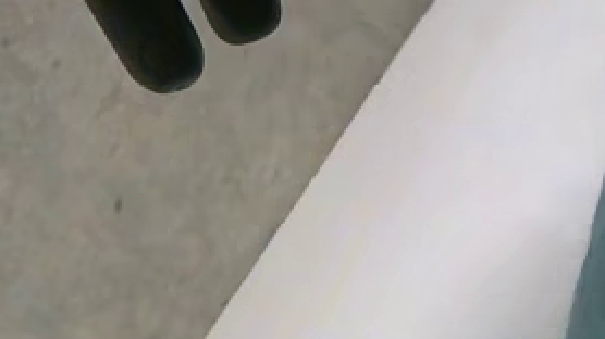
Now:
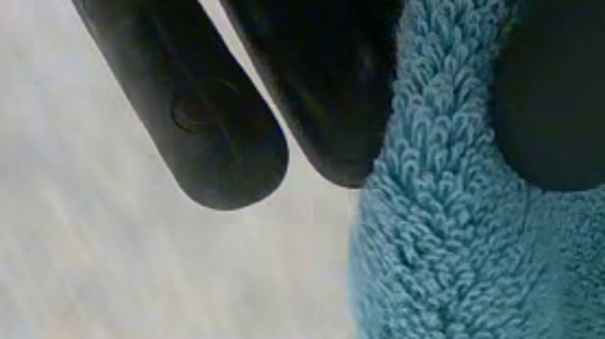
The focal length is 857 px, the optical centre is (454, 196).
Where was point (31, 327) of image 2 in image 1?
out of view
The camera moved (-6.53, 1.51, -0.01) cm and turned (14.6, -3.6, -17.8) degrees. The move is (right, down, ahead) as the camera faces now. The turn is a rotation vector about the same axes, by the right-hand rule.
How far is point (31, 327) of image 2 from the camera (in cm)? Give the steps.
Match in image 1: out of view, so can't triangulate
Estimated depth ≈ 52.5 cm
